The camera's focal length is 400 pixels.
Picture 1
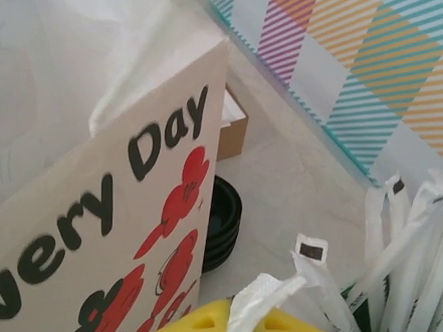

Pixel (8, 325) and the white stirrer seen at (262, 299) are 6.8 centimetres apart.
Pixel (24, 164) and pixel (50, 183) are 16.3 centimetres apart.
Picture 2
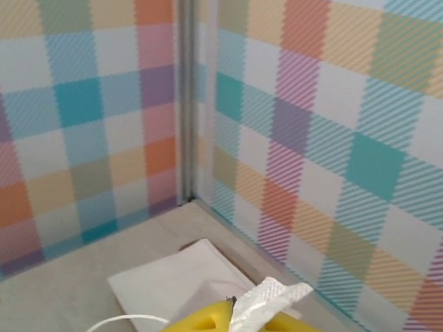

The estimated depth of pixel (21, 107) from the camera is 71.0 centimetres.
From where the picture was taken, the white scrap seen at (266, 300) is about 7.5 centimetres away.
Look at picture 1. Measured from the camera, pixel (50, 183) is 10.0 centimetres away.
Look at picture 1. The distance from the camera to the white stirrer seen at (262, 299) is 7.5 centimetres.
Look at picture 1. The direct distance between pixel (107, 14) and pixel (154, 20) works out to 2.9 centimetres.
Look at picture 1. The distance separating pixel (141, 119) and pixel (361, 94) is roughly 39.3 centimetres.
